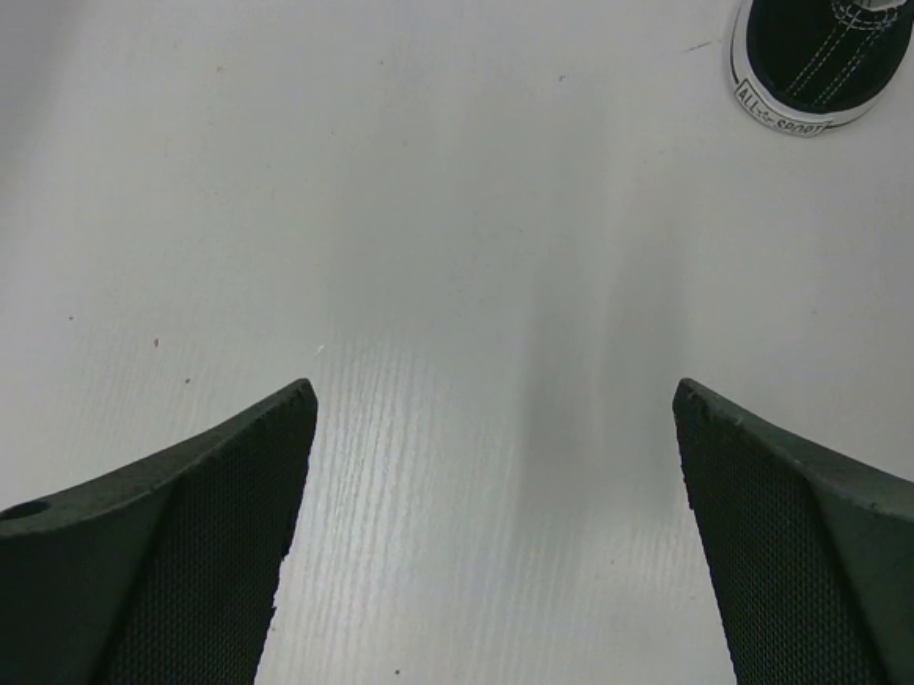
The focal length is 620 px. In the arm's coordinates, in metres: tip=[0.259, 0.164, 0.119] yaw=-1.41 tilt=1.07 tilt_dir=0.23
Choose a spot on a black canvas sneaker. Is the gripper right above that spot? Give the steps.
Black canvas sneaker: pixel (822, 32)
Going straight down, the gripper lands at: (528, 412)
Gap right in the image: about 0.106 m
Gap up in the image: about 0.123 m
Image right, in the arm's axes = (cos(yaw), sin(yaw)) = (cos(-1.41), sin(-1.41)) = (0.160, -0.987)
Image up, in the arm's axes = (-sin(yaw), cos(yaw)) = (0.987, 0.160)
Move = gap right * image right + gap up * image up = 0.106 * (0.160, -0.987) + 0.123 * (0.987, 0.160) = (0.138, -0.085) m
New position = tip + move = (0.259, 0.164) + (0.138, -0.085) = (0.397, 0.079) m
Length of the move = sqrt(0.138^2 + (-0.085)^2) = 0.162 m
Lined up (within 0.02 m)? 0.162 >= 0.02, so no
